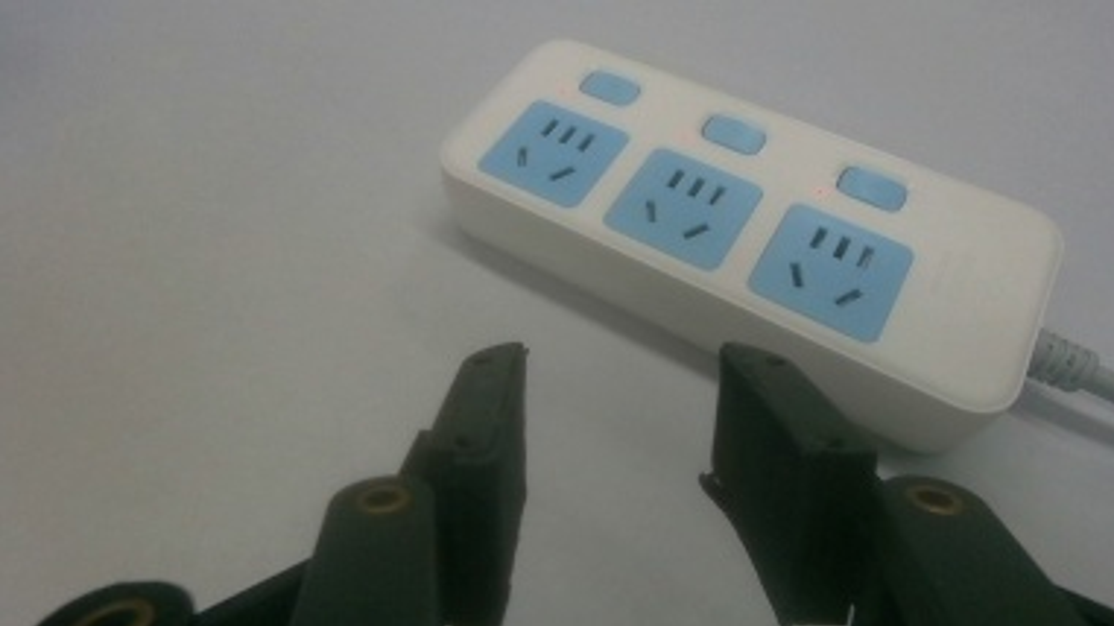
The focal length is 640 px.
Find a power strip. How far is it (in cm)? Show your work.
Position in the image: (738, 220)
Edges: (454, 134), (1031, 351)
Apparent size = sqrt((1031 - 454)^2 + (351 - 134)^2) = 616 px
Actual size: about 16.4 cm
Distance from the camera = focal length * actual size / apparent size = 640 * 16.4 / 616 = 17.0 cm
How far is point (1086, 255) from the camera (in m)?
0.20
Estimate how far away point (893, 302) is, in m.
0.16
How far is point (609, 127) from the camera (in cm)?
19.1
